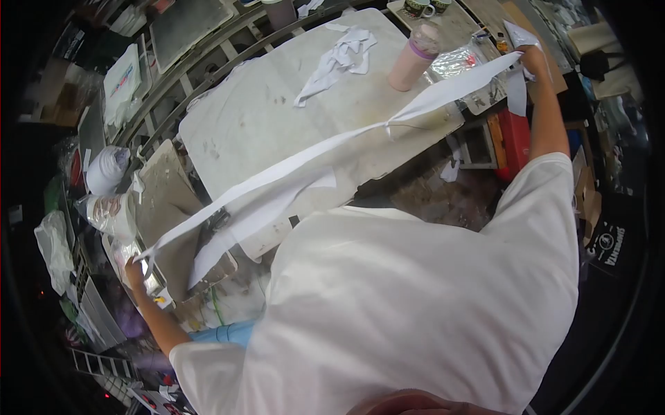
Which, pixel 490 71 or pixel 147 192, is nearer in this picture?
pixel 490 71

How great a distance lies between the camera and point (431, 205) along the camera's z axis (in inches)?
55.88

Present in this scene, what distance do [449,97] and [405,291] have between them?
40.1cm

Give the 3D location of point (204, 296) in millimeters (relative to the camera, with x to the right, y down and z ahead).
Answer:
(-1102, 804, 1464)

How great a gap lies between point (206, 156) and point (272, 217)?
304 mm

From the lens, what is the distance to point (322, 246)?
0.333m

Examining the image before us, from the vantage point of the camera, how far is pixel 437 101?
0.388m

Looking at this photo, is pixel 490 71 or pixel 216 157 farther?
pixel 216 157

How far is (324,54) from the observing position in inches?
21.56

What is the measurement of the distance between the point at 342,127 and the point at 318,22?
45.0 centimetres

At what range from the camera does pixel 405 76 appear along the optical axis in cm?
49.0

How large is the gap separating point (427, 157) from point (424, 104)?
1.064 m

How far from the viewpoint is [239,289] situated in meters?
1.482

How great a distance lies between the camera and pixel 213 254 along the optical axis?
637 millimetres

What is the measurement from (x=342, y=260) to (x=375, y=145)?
409 millimetres

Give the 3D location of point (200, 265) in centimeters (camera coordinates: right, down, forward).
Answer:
(-47.6, 22.4, 63.5)

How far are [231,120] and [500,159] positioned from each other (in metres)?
1.338

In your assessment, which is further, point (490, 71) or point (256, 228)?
point (256, 228)

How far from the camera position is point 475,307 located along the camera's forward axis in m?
0.150

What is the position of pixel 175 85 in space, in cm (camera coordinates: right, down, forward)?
(-68.9, -51.3, 63.6)

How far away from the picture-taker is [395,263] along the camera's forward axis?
0.800 ft
